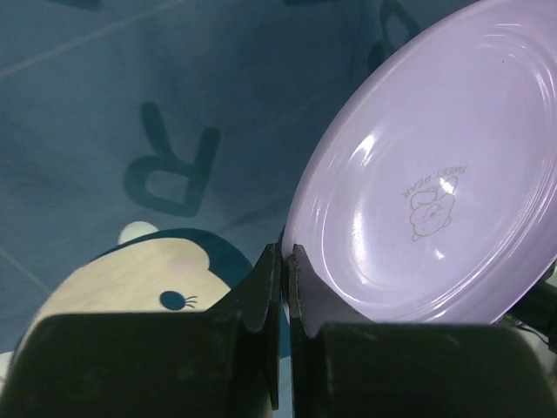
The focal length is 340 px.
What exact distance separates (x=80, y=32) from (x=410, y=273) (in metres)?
0.203

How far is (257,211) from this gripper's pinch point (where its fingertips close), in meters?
0.084

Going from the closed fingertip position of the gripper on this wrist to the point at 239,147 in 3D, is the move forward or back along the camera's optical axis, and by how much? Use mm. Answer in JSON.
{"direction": "forward", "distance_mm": 59}

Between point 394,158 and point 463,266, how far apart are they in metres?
0.105

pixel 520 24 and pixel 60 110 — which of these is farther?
pixel 60 110

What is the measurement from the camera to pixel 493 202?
194mm

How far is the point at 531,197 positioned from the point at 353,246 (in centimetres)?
12.4

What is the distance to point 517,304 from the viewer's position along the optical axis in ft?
1.434

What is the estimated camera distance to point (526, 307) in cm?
42.7

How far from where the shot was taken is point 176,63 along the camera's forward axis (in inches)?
6.90

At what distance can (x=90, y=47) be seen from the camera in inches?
6.15

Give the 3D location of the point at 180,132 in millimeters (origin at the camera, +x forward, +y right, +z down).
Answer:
(189, -57, -43)

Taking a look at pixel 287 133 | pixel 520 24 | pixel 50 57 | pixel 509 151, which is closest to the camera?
pixel 520 24

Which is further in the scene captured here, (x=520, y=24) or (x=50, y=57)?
(x=50, y=57)

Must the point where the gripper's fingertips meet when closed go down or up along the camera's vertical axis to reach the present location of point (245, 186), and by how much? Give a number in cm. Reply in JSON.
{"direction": "up", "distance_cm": 3.4}

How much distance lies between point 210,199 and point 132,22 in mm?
101

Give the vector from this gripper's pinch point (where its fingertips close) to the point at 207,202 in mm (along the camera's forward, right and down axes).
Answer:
(61, -48, -24)

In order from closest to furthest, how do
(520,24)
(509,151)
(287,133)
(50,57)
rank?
1. (520,24)
2. (50,57)
3. (509,151)
4. (287,133)

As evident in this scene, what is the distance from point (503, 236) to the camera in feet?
0.689

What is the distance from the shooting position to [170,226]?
0.204 metres

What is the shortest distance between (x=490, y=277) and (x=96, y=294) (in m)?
0.243

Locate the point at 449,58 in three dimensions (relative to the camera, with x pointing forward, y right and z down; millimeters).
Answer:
(124, 61, -55)

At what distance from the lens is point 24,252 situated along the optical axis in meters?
0.172

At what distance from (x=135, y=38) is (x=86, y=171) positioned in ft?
0.230

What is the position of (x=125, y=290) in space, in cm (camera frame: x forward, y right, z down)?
(20.4, -9.5, 4.9)

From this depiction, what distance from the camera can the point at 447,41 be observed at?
0.118 meters

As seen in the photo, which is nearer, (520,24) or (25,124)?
(520,24)
